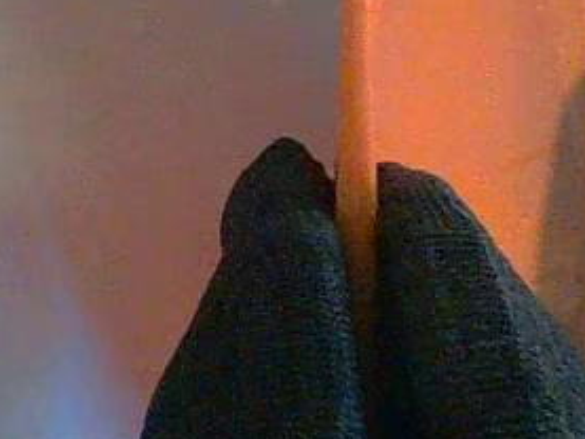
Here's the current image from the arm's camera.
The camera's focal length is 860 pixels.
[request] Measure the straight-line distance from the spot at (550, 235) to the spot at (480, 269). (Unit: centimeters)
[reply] 13.1 cm
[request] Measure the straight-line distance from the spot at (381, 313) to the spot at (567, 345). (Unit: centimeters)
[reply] 1.6 cm
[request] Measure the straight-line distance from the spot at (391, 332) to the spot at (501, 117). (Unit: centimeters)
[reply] 11.9 cm
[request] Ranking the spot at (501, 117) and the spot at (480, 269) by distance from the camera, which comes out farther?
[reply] the spot at (501, 117)
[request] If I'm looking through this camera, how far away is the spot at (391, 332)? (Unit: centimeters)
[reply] 7.4 cm
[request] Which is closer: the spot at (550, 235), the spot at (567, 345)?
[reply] the spot at (567, 345)
